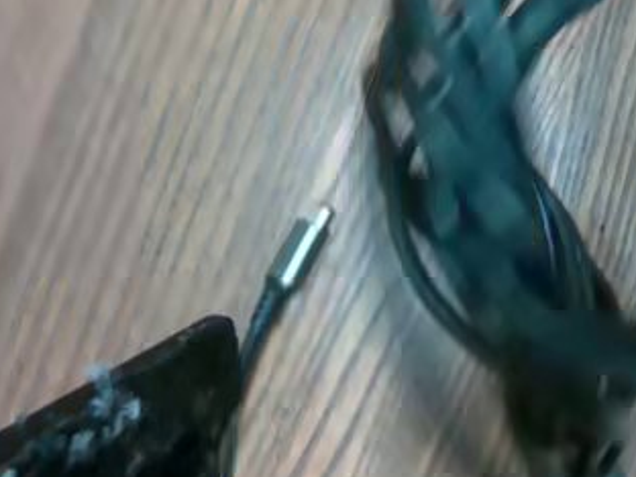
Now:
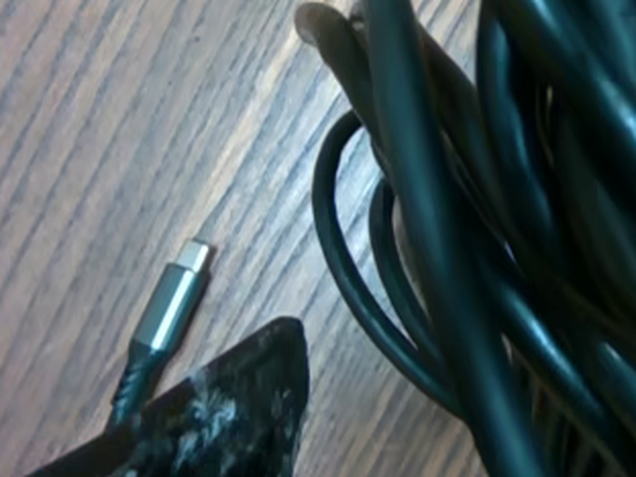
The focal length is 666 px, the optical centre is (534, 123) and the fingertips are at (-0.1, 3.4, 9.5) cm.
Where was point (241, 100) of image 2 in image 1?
[343, 103]
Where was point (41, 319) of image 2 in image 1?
[205, 279]
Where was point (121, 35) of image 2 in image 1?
[247, 58]
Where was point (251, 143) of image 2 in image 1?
[353, 136]
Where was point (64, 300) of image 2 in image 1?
[221, 265]
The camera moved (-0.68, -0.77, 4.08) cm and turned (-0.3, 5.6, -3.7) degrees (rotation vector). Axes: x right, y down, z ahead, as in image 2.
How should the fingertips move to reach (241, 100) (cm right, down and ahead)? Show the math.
Same point in image 1: (343, 103)
Lens distortion: small
With the camera's turn undone = (343, 103) rotated by (0.3, -5.6, 3.7) degrees = (272, 84)
Parallax in x = 272 - 241 = 31 px
Pixels from centre = 272 - 534 = -262 px
Depth = (focal length * move right - pixels from centre * move ahead) / parallax = (666 * (-0.68) - (-262) * 4.08) / 31 = (-452.88 - (-1068.96)) / 31 = 616.08 / 31 = 19.9 cm
Right of the camera = (x - centre x) * depth / focal length = (241 - 534) * 19.9 / 666 = -8.8 cm
Down from the camera = (y - centre y) * depth / focal length = (100 - 123) * 19.9 / 666 = -0.7 cm
Offset = (right, down, depth) - fingertips = (-8.8, -0.7, 19.9) - (-0.1, 3.4, 9.5) = (-8.7, -4.1, 10.4) cm
Between the fingers? no
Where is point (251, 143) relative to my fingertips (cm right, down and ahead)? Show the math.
Same point in image 1: (353, 136)
Lens distortion: small
With the camera's turn undone = (353, 136) rotated by (0.3, -5.6, 3.7) degrees = (281, 119)
Parallax in x = 281 - 251 = 30 px
Pixels from centre = 281 - 534 = -253 px
Depth = (focal length * move right - pixels from centre * move ahead) / parallax = (666 * (-0.68) - (-253) * 4.08) / 30 = (-452.88 - (-1032.24)) / 30 = 579.36 / 30 = 19.3 cm
Right of the camera = (x - centre x) * depth / focal length = (251 - 534) * 19.3 / 666 = -8.2 cm
Down from the camera = (y - centre y) * depth / focal length = (143 - 123) * 19.3 / 666 = 0.6 cm
Offset = (right, down, depth) - fingertips = (-8.2, 0.6, 19.3) - (-0.1, 3.4, 9.5) = (-8.1, -2.8, 9.8) cm
Between the fingers? no
